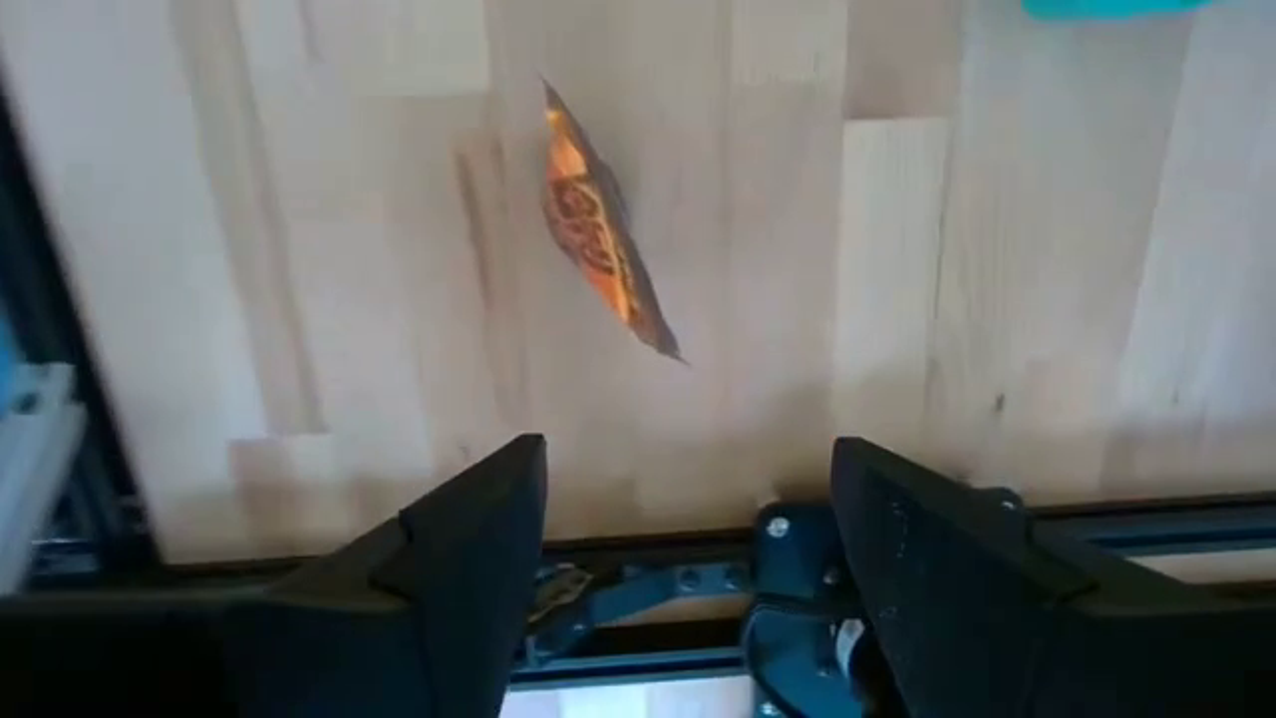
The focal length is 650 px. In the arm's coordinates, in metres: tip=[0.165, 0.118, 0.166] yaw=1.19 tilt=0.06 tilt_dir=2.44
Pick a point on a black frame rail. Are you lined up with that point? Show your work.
Black frame rail: pixel (1151, 533)
Where the gripper would land: (664, 327)
Offset right in the picture ≈ 0.248 m
Offset up in the picture ≈ -0.128 m
Picture right, in the arm's axes = (cos(yaw), sin(yaw)) = (cos(1.19), sin(1.19)) = (0.372, 0.928)
Picture up, in the arm's axes = (-sin(yaw), cos(yaw)) = (-0.928, 0.372)
Move = offset right × picture right + offset up × picture up = 0.248 × (0.372, 0.928) + (-0.128) × (-0.928, 0.372) = (0.211, 0.183) m
New position = tip + move = (0.165, 0.118) + (0.211, 0.183) = (0.376, 0.301) m
Length of the move = √(0.211² + 0.183²) = 0.279 m
Lined up (within 0.02 m)? 0.279 ≥ 0.02, so no
